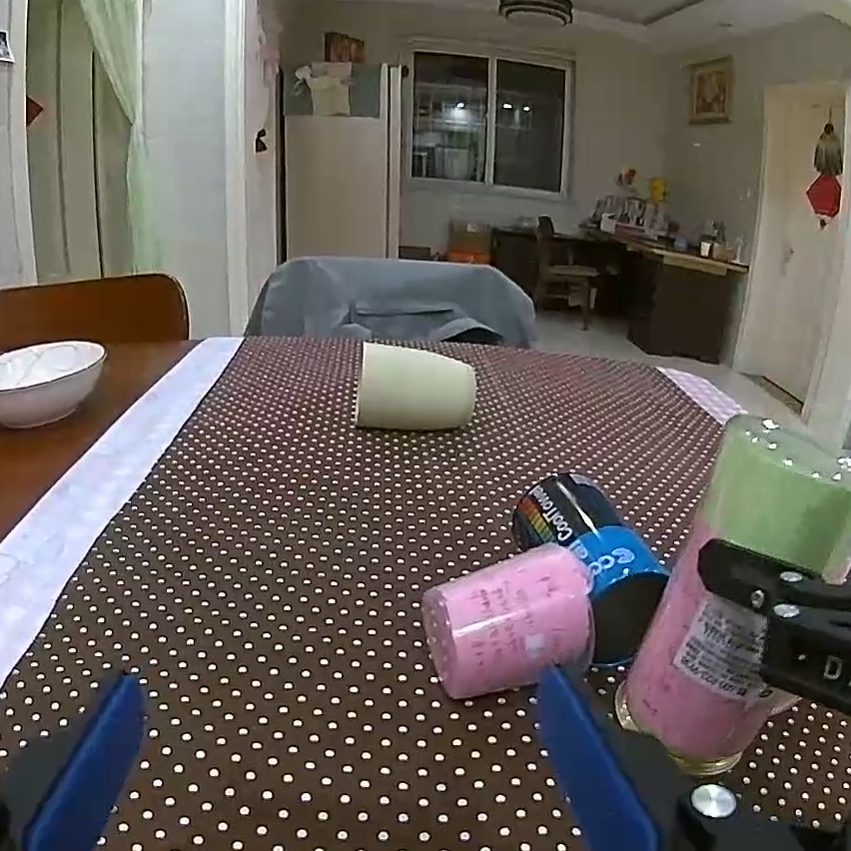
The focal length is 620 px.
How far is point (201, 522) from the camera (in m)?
0.424
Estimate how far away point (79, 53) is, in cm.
167.9
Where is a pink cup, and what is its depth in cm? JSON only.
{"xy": [508, 621], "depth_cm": 25.9}
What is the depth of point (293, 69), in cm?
307.9
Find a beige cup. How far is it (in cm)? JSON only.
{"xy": [414, 389], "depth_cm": 52.5}
